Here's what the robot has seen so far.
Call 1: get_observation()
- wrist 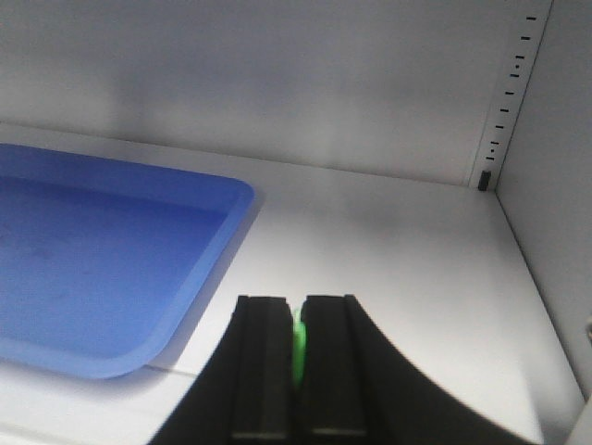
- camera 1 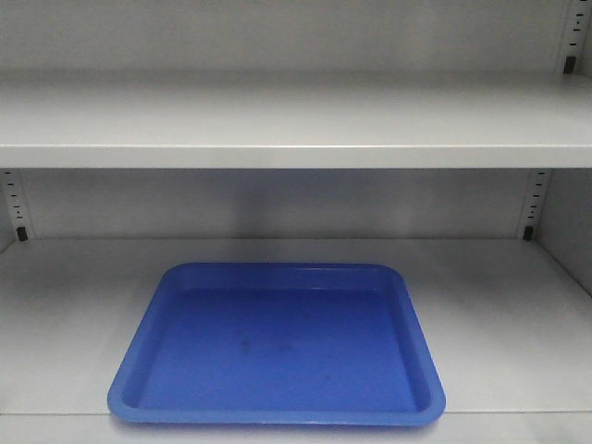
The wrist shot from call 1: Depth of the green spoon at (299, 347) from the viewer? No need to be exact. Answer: The green spoon at (299, 347) sits about 98 mm away.
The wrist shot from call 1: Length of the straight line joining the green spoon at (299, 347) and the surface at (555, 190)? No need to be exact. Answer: I get 396 mm.
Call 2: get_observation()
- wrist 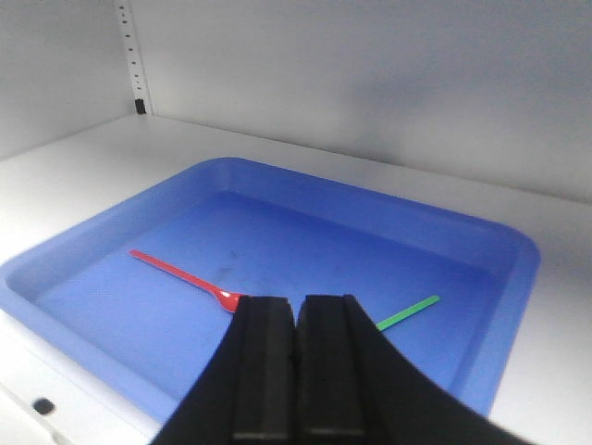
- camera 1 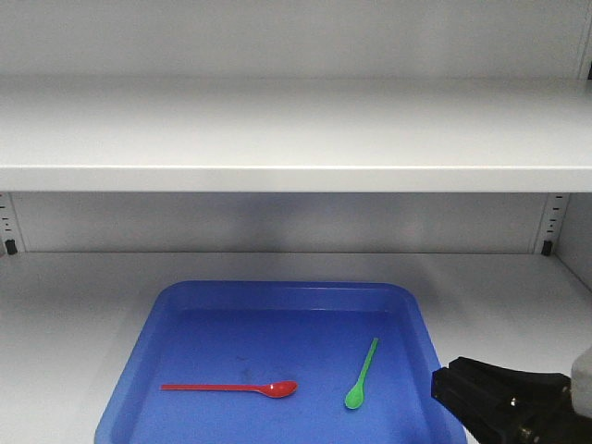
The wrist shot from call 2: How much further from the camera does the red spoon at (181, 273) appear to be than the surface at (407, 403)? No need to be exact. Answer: That's about 285 mm.
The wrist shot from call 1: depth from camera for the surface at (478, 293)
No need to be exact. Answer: Close to 386 mm.
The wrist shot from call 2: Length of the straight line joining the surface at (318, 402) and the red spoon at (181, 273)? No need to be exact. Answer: About 292 mm apart.
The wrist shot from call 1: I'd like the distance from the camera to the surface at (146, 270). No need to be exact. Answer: It's about 374 mm away.
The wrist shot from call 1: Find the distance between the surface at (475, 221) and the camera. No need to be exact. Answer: Looks like 490 mm.
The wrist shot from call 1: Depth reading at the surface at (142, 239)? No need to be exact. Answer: Depth: 413 mm.
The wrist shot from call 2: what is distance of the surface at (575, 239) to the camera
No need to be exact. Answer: It's about 389 mm away.
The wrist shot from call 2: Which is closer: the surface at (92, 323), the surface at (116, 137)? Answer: The nearer one is the surface at (92, 323).
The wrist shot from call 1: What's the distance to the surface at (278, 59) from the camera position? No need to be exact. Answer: I'd say 549 mm.
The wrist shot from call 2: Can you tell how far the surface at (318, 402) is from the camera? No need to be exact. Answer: About 80 mm from the camera.
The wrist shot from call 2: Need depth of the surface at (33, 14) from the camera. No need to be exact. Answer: I'd estimate 584 mm.
